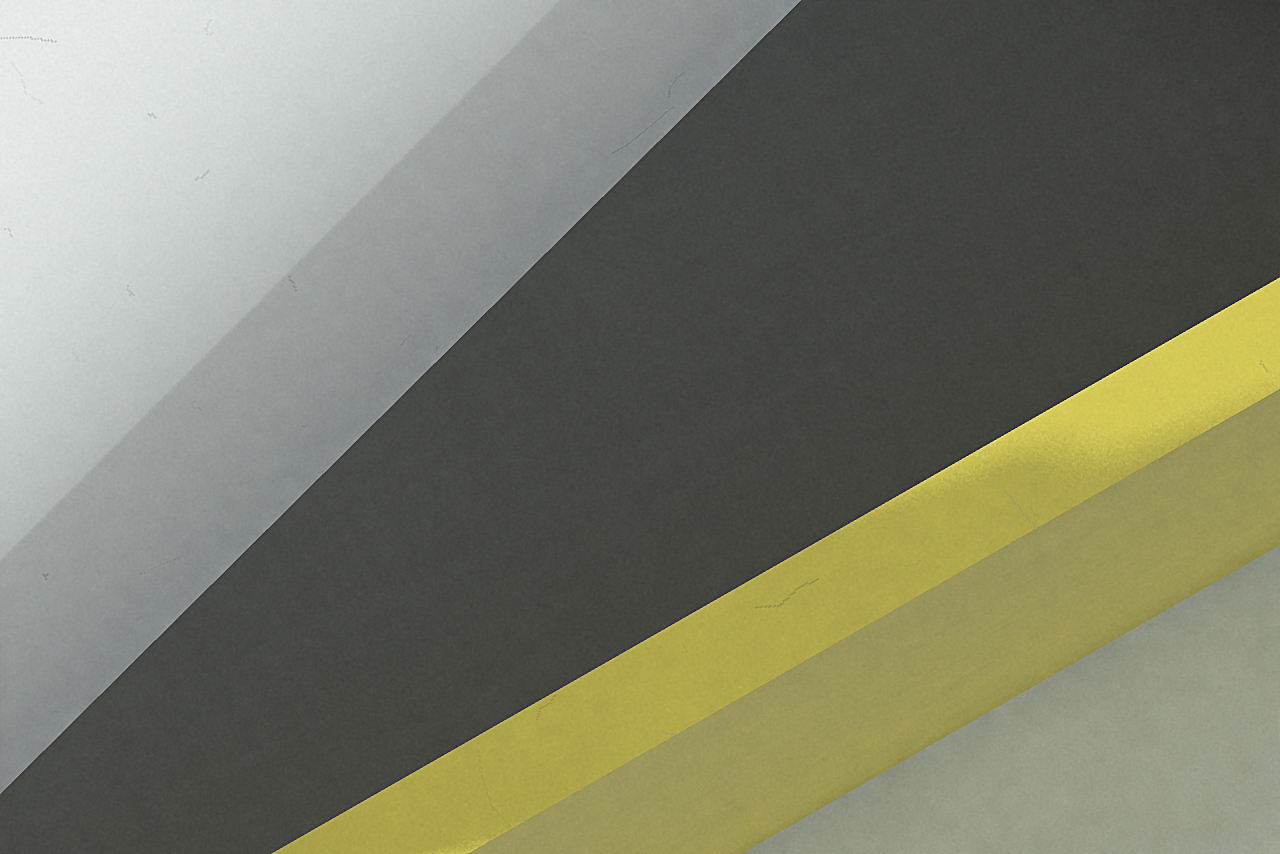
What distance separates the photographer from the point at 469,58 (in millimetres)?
512

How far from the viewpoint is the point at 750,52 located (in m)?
1.017

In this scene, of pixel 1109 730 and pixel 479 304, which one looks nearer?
pixel 479 304

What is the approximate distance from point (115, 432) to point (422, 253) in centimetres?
4.4

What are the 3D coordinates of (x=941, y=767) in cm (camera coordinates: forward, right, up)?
(161.0, 11.4, -12.9)

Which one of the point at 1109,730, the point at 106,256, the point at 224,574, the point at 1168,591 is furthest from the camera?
the point at 1109,730

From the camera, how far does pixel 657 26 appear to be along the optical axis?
52.1cm

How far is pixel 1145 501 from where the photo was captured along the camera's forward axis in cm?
98.1

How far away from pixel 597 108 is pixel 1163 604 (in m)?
1.055

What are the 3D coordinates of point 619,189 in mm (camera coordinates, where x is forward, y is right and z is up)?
(1014, -5, 56)

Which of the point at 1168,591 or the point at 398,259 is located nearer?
the point at 398,259

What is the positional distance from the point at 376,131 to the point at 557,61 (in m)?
0.024

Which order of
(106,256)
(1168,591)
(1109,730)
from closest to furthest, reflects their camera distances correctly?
(106,256) → (1168,591) → (1109,730)

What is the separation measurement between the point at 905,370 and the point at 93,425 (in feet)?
1.648

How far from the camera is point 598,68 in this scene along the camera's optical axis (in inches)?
20.50

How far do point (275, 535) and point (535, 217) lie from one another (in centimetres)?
47.9

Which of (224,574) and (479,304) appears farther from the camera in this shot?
(224,574)

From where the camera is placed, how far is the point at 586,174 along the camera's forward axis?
0.535 meters

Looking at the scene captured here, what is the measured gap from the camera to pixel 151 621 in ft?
1.801

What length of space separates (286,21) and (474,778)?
1.267ft

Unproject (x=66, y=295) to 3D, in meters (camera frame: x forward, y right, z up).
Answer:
(0.514, -0.069, 0.016)

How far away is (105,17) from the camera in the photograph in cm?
51.2

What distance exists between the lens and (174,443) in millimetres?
525
